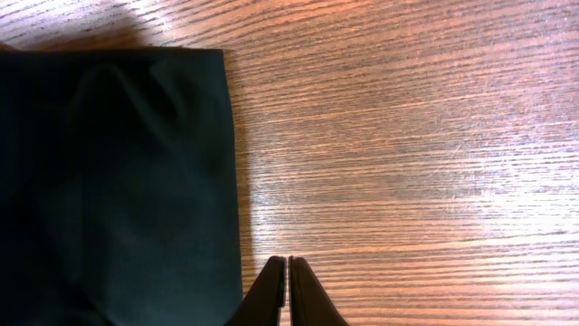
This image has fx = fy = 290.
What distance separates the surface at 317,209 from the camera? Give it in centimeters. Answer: about 15.7 centimeters
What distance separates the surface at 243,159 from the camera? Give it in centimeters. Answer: about 15.2 centimeters
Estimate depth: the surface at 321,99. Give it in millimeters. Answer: about 133 millimeters
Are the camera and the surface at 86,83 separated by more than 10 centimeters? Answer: yes
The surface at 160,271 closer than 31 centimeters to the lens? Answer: yes
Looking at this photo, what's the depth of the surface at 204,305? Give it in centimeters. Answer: about 18.7 centimeters
